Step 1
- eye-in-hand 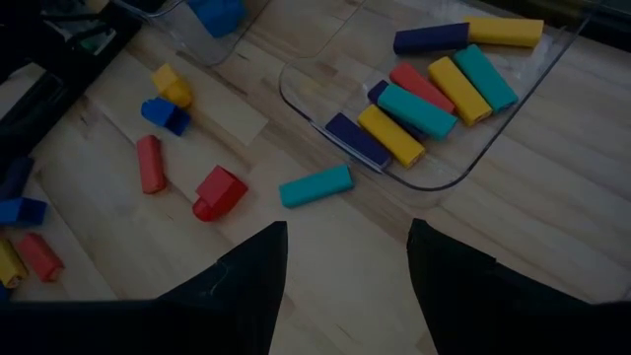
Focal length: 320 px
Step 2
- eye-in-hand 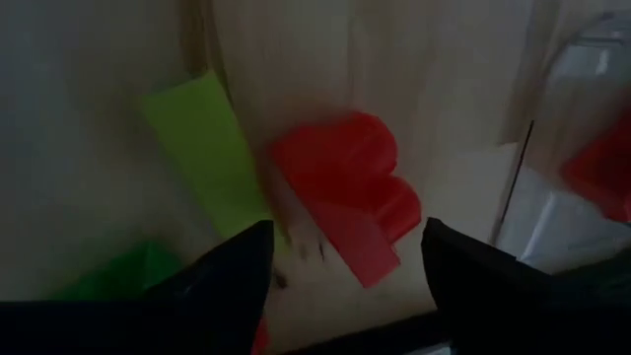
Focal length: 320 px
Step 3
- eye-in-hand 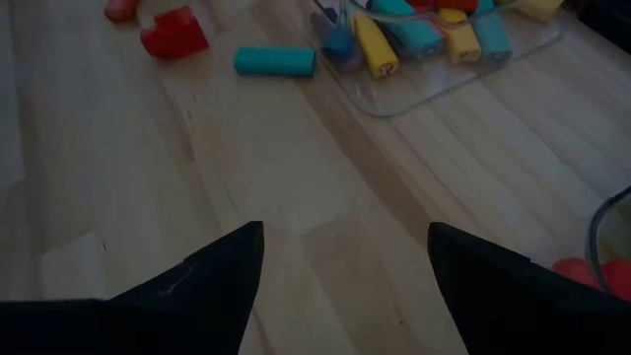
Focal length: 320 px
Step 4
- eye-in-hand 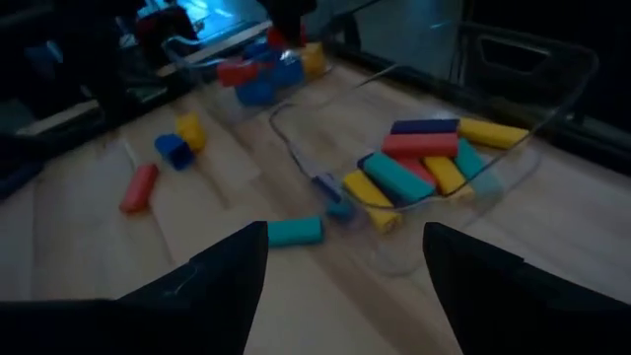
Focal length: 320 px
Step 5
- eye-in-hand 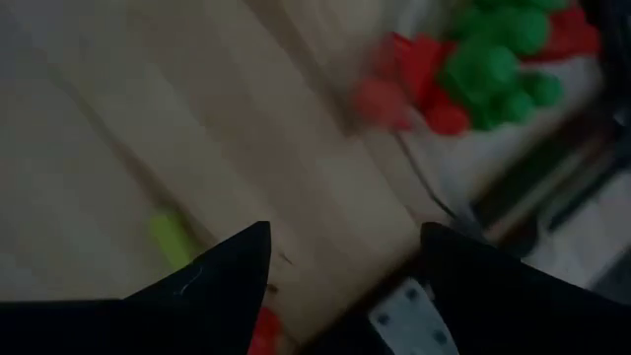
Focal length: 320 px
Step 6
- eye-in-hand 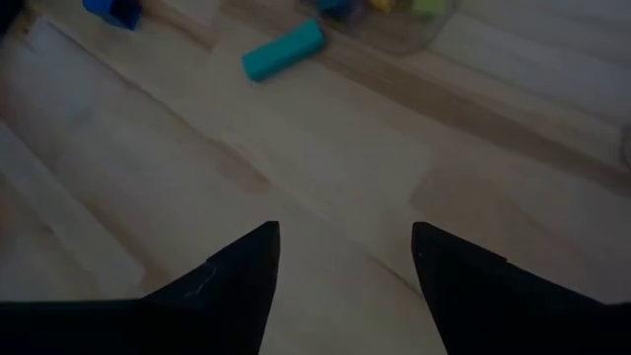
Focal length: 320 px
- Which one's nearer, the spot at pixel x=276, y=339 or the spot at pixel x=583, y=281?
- the spot at pixel x=583, y=281
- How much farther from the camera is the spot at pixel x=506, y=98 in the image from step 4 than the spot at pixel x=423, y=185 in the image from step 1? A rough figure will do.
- 7 cm
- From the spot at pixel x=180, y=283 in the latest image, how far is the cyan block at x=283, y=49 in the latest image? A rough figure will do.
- approx. 26 cm
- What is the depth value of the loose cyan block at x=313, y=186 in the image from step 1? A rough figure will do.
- approx. 33 cm
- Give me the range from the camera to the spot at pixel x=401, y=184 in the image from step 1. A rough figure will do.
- approx. 32 cm
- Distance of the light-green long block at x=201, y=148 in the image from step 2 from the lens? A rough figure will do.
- approx. 10 cm
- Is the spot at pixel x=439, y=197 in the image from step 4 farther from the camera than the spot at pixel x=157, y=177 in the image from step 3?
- yep
